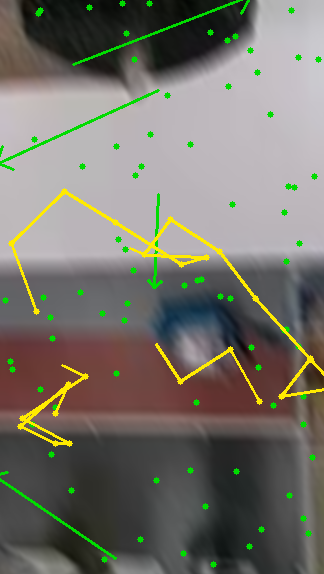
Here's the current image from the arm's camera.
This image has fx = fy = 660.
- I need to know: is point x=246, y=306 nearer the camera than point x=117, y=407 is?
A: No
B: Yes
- B
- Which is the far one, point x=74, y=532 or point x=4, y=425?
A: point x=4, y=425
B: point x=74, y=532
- B
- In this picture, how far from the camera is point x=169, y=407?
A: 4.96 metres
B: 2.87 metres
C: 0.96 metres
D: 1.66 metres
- B
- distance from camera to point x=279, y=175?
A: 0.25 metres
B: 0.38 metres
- B
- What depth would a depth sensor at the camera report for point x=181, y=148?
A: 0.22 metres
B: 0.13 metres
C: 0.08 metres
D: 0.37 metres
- D
